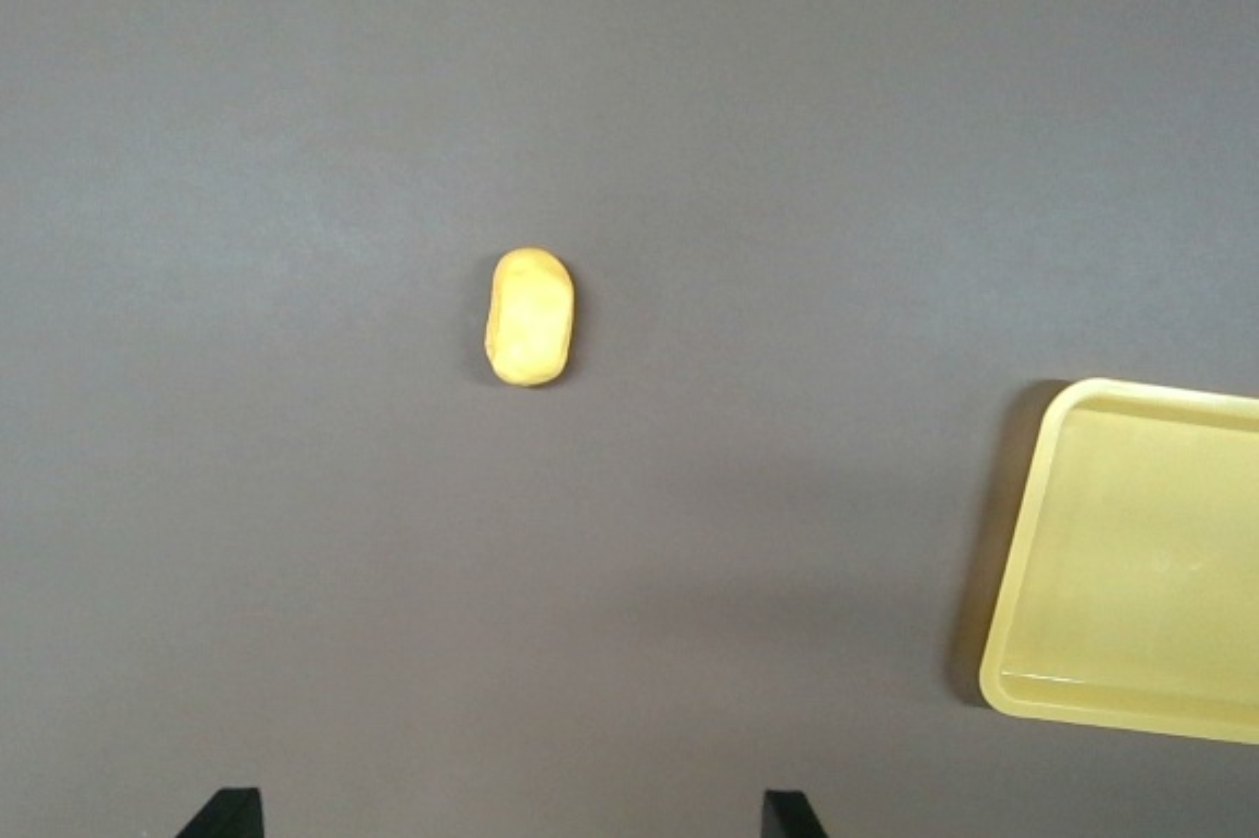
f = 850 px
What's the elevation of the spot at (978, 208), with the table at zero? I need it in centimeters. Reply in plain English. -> The spot at (978, 208) is 0.0 centimetres above the table.
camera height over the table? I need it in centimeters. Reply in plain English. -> The lens's height over the table is 63.3 centimetres.
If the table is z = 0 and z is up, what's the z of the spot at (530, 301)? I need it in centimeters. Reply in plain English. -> Relative to the table, the height of the spot at (530, 301) is 5.0 centimetres.
